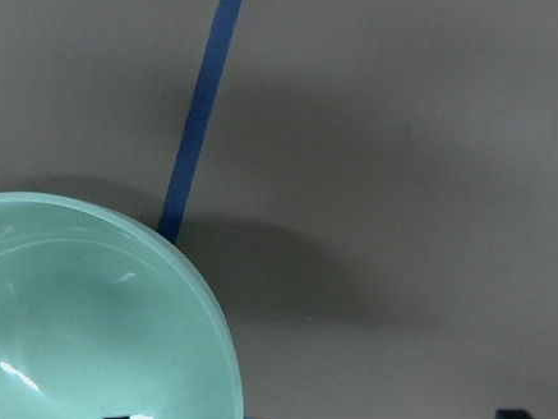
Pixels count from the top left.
Along the camera's viewing axis, pixel column 552, row 70 is 252 mm out.
Pixel column 333, row 288 appears at a camera distance of 267 mm.
The segment joining pixel column 148, row 317 and pixel column 333, row 288 has a length of 84 mm.
Pixel column 286, row 187 has a depth from the camera of 263 mm.
The photo places pixel column 123, row 275 at a depth of 262 mm.
Pixel column 38, row 406 appears at a camera distance of 261 mm.
